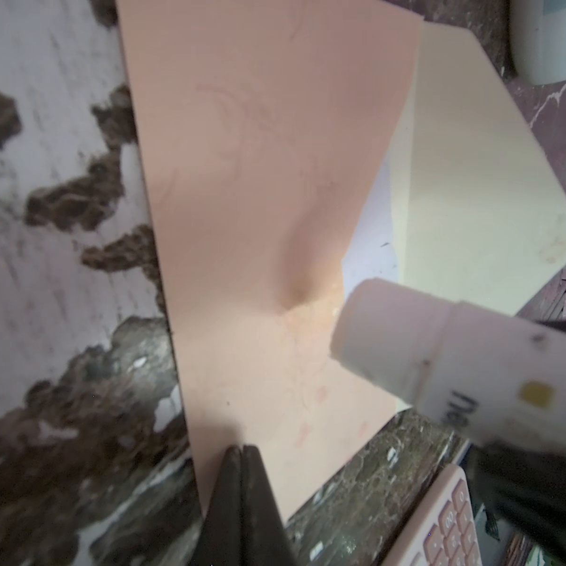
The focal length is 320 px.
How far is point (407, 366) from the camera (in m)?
0.063
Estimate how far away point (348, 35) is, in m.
0.095
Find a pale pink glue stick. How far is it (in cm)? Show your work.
Location: (520, 384)
Edges: (509, 444), (542, 326)
Apparent size = sqrt((542 - 509)^2 + (444 - 326)^2) = 123 px
Actual size ≈ 2.1 cm
Depth = focal length * actual size / apparent size = 320 * 2.1 / 123 = 5.5 cm
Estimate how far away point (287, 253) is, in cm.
9.5
